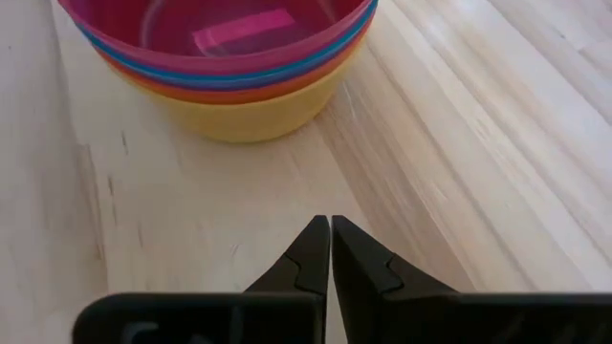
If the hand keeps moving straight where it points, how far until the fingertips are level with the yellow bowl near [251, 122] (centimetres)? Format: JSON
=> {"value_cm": 2.7}
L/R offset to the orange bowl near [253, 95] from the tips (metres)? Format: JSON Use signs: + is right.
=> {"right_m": -0.028}
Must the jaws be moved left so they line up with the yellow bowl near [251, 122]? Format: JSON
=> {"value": true}
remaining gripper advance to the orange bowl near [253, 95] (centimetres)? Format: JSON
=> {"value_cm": 1.2}
